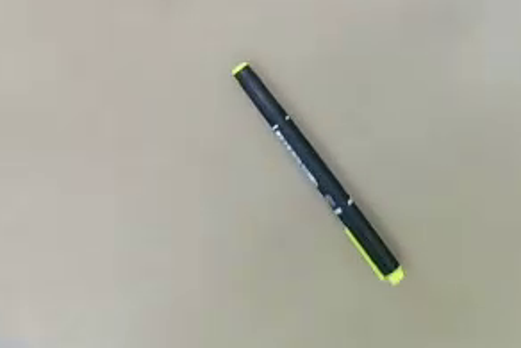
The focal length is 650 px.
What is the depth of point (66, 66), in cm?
31.7
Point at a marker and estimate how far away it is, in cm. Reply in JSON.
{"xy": [361, 232], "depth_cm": 32.1}
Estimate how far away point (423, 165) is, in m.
0.315
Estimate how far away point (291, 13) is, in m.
0.298
